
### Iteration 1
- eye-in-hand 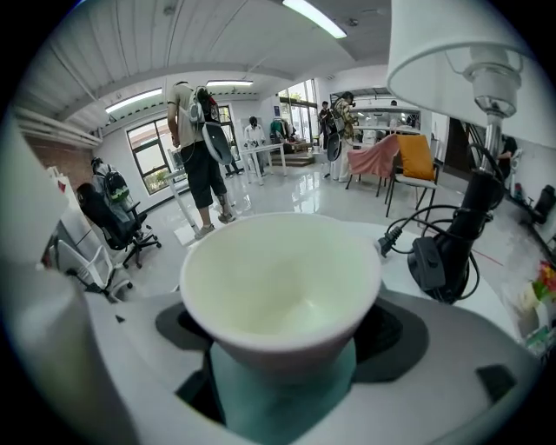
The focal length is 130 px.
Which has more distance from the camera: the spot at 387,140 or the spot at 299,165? the spot at 299,165
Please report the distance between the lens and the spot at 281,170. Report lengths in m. about 3.53 m
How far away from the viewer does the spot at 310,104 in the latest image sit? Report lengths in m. about 4.59 m

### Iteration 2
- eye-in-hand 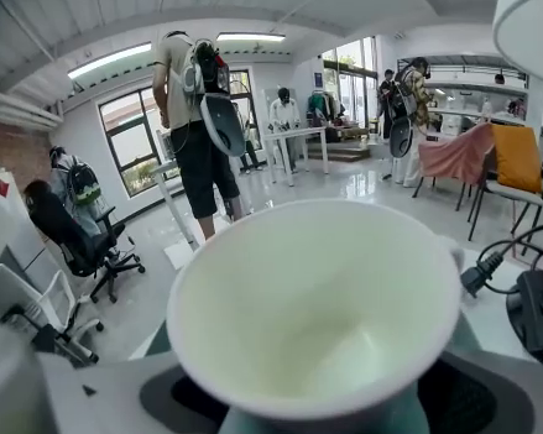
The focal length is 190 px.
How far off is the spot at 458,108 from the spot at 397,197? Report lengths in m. about 1.77 m
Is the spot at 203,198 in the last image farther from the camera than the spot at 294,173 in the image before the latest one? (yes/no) no
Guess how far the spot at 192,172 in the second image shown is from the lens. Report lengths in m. about 1.25 m
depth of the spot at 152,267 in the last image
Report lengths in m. about 1.81 m
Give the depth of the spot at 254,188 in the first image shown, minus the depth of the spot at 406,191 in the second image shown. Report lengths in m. 0.83 m
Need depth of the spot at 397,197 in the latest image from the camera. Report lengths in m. about 1.72 m
